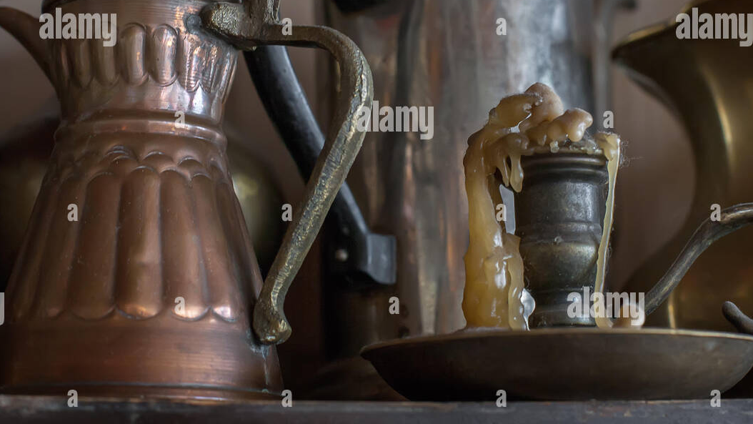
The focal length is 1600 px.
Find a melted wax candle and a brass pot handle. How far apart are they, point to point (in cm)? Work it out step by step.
Melted wax candle: pixel (484, 196), depth ≈ 56.6 cm
Brass pot handle: pixel (333, 149), depth ≈ 53.6 cm
Offset across the image ≈ 5.4 cm
Depth offset = 56.6 − 53.6 = 3.0 cm
Distance = √(offset across the image² + depth offset²) = √(5.4² + 3.0²) = 6.2 cm
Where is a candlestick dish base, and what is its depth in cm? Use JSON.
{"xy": [567, 362], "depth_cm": 48.5}
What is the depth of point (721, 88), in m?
0.713
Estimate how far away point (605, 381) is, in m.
0.489
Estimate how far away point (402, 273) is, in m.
0.667
